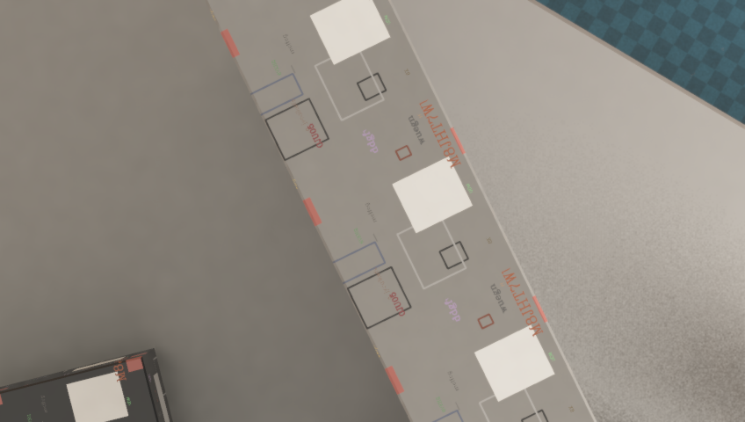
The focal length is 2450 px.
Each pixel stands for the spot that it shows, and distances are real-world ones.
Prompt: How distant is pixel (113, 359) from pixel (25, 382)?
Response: roughly 4.1 centimeters

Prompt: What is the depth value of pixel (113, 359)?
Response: roughly 106.5 centimeters

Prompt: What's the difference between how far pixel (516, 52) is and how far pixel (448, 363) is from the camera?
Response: roughly 30.4 centimeters

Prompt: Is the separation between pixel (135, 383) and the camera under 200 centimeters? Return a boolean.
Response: true

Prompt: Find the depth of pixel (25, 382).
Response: roughly 104.7 centimeters

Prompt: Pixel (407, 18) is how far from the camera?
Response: roughly 107.6 centimeters

